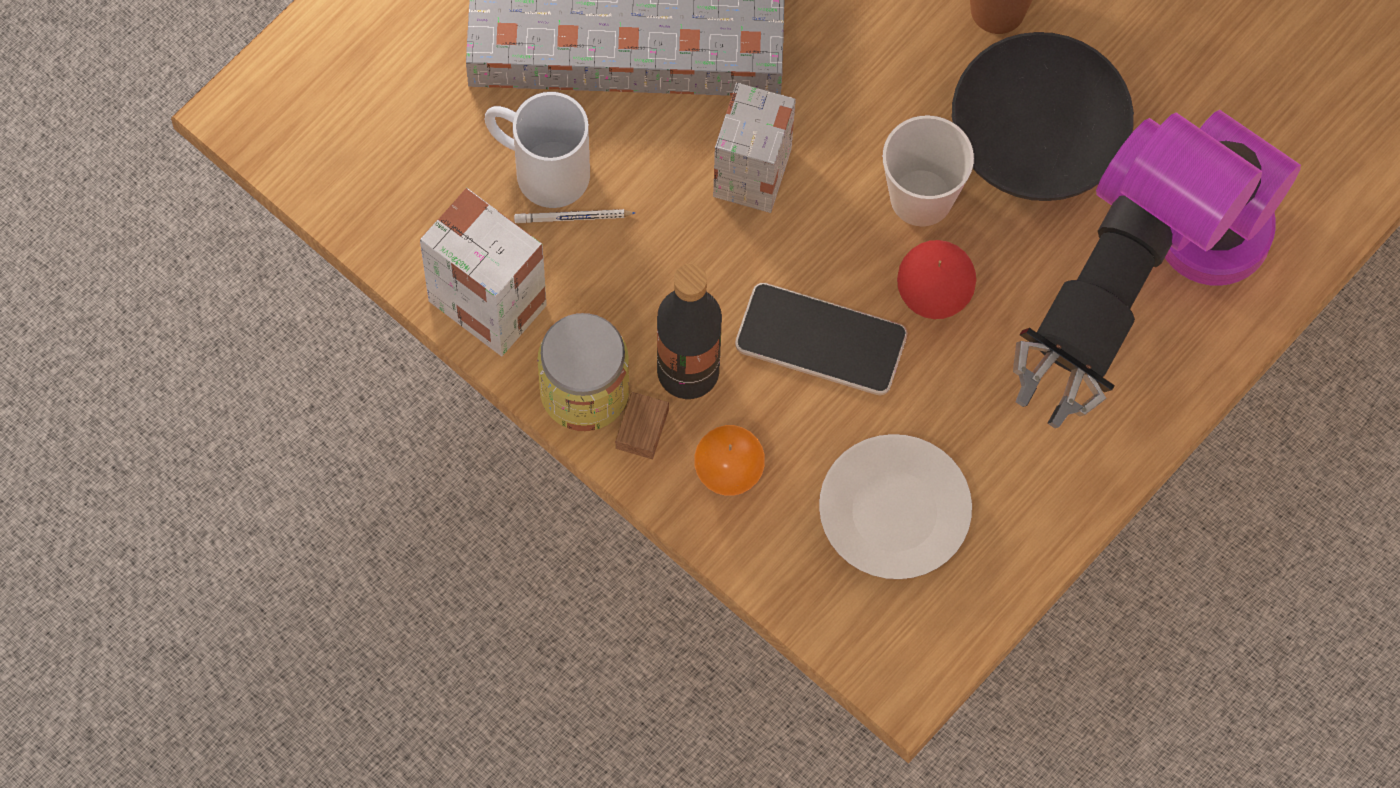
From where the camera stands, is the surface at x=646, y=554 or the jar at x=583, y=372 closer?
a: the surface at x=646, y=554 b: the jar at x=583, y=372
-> b
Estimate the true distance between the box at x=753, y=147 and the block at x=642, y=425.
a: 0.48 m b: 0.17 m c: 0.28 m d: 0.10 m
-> c
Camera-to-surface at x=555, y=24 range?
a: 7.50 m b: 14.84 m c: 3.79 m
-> c
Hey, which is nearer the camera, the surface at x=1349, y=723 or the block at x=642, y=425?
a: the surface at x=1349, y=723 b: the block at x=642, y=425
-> b
